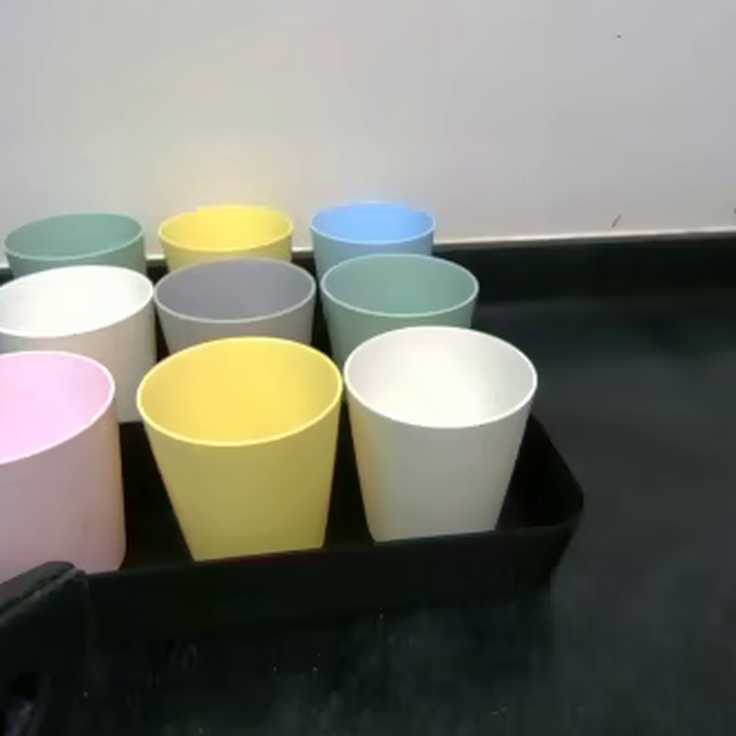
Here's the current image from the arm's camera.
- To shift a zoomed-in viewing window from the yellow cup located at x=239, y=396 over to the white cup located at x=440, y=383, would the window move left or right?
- Right.
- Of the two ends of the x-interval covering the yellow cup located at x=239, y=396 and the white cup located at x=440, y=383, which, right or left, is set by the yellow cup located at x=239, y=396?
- Left.
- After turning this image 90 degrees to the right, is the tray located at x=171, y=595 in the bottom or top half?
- Top.
